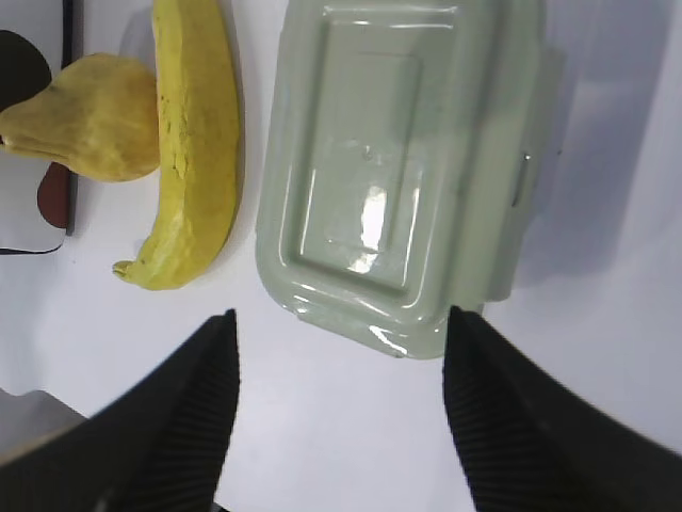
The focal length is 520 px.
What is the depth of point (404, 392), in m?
0.258
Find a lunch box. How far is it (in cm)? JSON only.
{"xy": [394, 171], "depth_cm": 18.5}
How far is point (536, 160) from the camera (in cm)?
17.6
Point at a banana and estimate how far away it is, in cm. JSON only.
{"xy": [192, 139], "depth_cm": 27.5}
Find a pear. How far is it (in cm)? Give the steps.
Location: (91, 134)
Opposite edges: (79, 59), (79, 174)
Span in the image = 174 − 59 = 115 px
True span ≈ 6.4 cm
Depth = focal length × true span ÷ span in the image = 520 × 6.4 ÷ 115 = 28.9 cm
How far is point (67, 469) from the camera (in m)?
0.064
